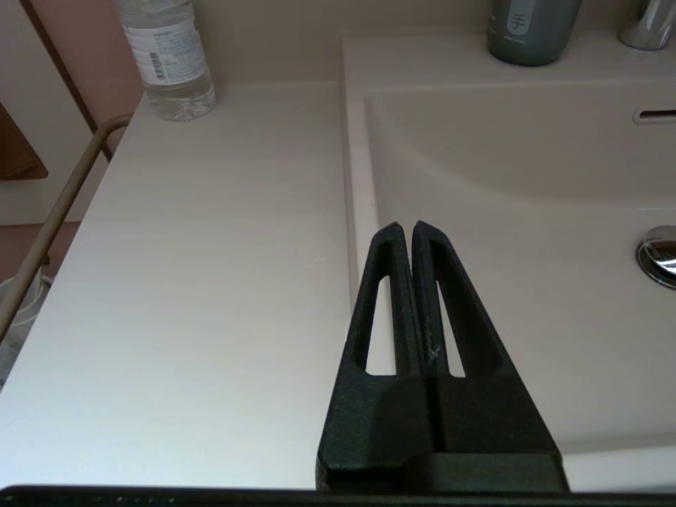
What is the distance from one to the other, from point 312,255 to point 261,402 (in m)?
0.119

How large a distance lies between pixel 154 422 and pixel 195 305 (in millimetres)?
83

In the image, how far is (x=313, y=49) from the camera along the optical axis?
0.495 m

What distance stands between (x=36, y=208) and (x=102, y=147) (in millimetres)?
228

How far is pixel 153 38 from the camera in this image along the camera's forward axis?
16.38 inches

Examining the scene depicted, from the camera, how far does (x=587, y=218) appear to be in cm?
45.1

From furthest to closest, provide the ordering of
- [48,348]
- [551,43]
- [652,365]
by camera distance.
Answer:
1. [551,43]
2. [652,365]
3. [48,348]

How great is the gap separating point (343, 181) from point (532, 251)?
19.6cm

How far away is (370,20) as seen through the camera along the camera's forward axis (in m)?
0.473

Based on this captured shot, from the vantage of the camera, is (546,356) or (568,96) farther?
(568,96)

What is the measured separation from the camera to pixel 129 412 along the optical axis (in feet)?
0.882

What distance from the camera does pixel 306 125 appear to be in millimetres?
466

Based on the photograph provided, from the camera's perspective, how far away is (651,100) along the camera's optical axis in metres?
0.407

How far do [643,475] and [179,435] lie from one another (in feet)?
0.767

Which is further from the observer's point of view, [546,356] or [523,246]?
[523,246]

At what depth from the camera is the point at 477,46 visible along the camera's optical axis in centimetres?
45.2

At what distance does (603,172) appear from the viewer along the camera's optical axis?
0.445m

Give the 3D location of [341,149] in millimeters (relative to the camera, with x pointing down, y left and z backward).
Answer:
(-98, -3, -437)

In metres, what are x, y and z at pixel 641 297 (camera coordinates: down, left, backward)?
(0.040, -0.272, -0.388)

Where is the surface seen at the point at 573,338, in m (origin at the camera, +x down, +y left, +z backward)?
(0.070, -0.194, -0.361)

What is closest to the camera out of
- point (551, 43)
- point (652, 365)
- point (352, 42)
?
point (652, 365)

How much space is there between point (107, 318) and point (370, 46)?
1.148 feet

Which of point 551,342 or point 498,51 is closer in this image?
point 551,342
